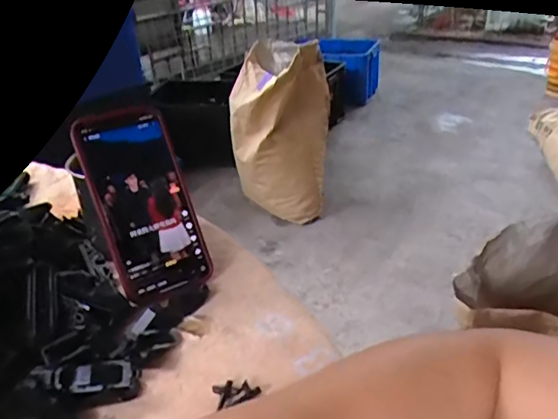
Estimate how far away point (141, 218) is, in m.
0.413
